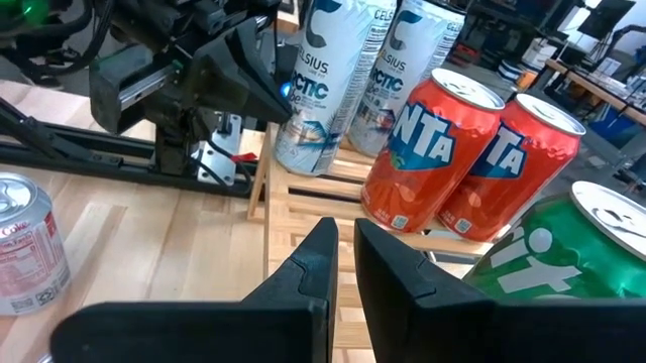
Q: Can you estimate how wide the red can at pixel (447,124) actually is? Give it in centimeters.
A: 6.0 centimeters
